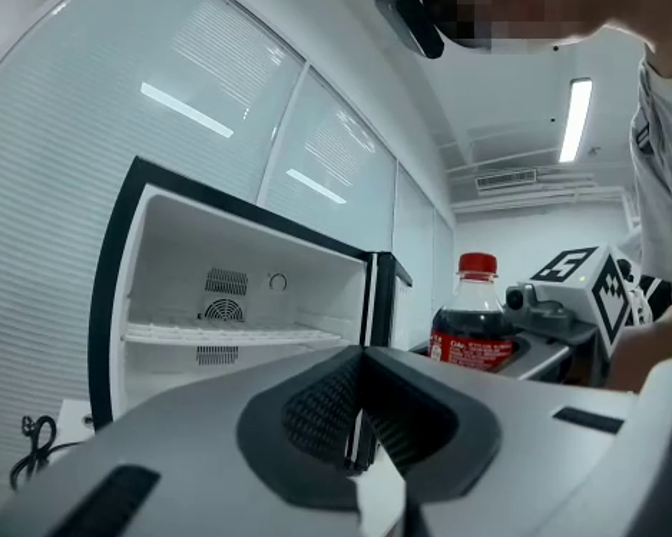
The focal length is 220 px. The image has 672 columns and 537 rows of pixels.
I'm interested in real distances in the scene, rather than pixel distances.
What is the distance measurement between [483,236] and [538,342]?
357.7 centimetres

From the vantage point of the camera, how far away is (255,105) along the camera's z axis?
77.1 cm

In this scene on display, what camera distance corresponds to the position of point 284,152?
890 millimetres

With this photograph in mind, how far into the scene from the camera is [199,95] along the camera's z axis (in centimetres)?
60.2

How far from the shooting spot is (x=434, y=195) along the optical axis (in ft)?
7.702

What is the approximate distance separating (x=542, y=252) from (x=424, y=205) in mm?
2091

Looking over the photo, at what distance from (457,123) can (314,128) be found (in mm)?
2100

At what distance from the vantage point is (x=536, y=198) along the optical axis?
2225mm

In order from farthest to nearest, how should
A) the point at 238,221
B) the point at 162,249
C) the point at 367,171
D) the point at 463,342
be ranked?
the point at 367,171 → the point at 162,249 → the point at 238,221 → the point at 463,342

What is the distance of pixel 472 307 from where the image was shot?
0.130m

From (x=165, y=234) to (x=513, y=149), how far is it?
351.8 centimetres

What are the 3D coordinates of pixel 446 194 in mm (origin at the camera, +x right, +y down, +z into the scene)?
(1581, -1065, 2741)

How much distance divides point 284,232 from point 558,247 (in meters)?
3.775

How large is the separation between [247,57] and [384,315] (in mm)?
1190

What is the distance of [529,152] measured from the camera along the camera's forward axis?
1932mm

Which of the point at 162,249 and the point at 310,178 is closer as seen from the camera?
the point at 162,249

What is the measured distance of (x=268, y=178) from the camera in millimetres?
836

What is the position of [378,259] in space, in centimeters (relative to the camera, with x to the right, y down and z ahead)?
(8.8, -1.7, 43.8)

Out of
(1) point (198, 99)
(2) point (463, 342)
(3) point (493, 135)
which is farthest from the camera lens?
(3) point (493, 135)

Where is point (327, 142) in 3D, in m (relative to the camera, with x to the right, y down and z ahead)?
(-0.060, -0.696, 1.082)

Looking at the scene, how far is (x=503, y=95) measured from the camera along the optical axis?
4.719 feet

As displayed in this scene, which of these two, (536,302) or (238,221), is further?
(238,221)

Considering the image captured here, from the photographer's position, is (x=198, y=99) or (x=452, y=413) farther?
(x=198, y=99)
